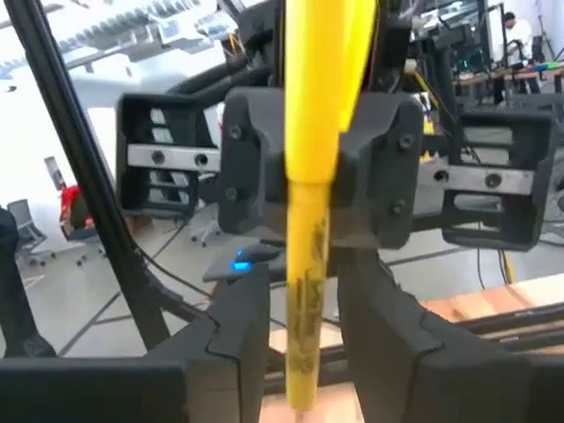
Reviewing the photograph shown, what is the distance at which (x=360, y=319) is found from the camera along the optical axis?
0.289 ft

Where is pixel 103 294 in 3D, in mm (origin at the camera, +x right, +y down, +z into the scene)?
(-1721, 801, 3606)

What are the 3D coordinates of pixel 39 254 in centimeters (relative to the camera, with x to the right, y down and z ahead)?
(-328.8, 58.1, 501.7)

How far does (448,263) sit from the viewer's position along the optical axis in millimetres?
2625

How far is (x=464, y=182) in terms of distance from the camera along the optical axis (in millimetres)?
158

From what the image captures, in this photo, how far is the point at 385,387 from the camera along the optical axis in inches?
2.99

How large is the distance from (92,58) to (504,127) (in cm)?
552.6

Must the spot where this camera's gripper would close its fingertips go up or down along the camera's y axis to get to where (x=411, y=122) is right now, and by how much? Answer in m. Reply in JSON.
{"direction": "up", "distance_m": 0.052}

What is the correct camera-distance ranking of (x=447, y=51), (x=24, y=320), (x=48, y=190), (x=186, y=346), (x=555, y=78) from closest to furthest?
(x=186, y=346), (x=24, y=320), (x=447, y=51), (x=555, y=78), (x=48, y=190)

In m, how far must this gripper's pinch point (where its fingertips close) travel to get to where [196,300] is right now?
0.59

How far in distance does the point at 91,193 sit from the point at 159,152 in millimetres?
435

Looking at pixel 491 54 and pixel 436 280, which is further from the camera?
pixel 491 54

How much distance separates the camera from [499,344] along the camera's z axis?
1.930ft

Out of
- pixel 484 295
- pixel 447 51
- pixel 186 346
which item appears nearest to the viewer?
pixel 186 346

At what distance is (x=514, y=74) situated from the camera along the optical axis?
16.224 feet

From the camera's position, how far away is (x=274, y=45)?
227 millimetres

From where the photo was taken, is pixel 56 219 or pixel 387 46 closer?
pixel 387 46

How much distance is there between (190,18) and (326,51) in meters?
5.66

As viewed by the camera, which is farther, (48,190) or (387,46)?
(48,190)

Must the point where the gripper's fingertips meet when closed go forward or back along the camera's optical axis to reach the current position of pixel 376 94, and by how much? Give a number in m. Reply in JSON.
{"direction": "forward", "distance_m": 0.034}

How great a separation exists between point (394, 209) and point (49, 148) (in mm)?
5658

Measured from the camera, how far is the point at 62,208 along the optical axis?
4878 millimetres

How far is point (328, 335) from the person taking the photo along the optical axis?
0.73 metres

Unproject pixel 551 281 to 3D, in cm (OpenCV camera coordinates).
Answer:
(50.3, 13.1, 71.9)

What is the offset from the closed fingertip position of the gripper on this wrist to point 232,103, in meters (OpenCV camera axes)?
(-0.027, -0.061, 0.038)

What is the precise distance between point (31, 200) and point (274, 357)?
5374 millimetres

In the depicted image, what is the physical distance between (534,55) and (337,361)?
18.207 ft
